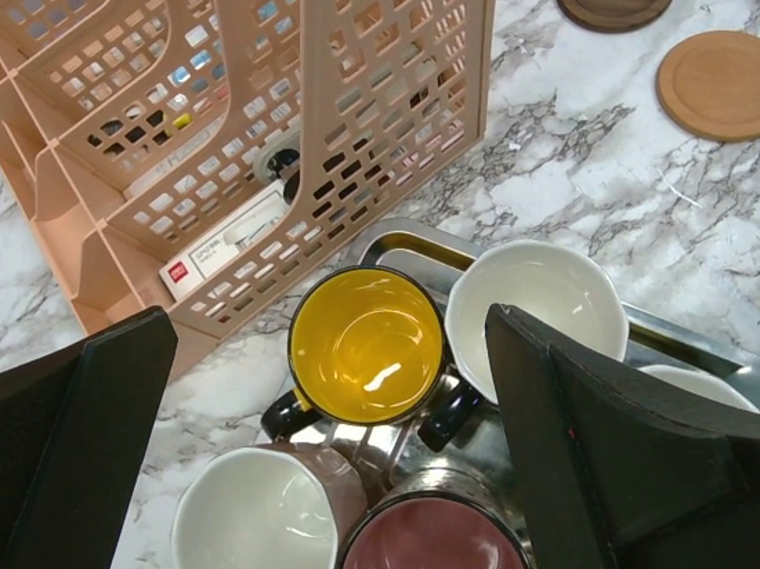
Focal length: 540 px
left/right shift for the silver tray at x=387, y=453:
right by 2.9 centimeters
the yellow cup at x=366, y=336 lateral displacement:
right by 1.6 centimeters
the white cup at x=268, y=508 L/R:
left
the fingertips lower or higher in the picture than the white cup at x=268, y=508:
higher
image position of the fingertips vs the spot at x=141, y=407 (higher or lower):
higher
